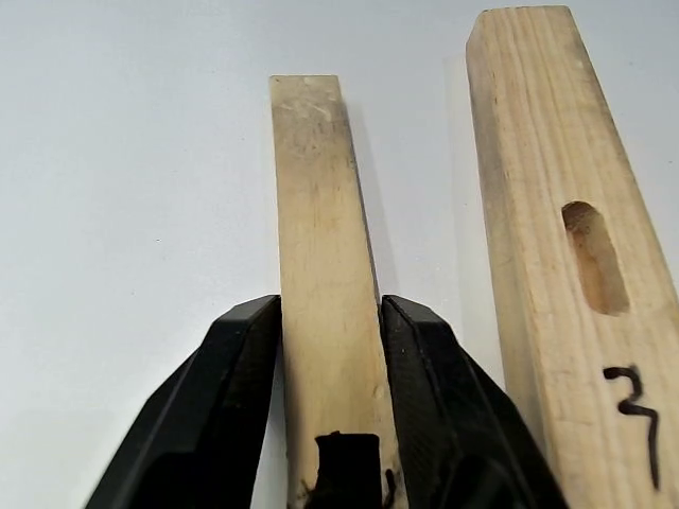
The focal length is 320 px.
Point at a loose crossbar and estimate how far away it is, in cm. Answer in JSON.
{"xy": [319, 203], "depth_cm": 10.3}
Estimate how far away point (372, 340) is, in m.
0.086
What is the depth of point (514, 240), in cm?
9.2
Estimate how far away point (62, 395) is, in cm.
9.0
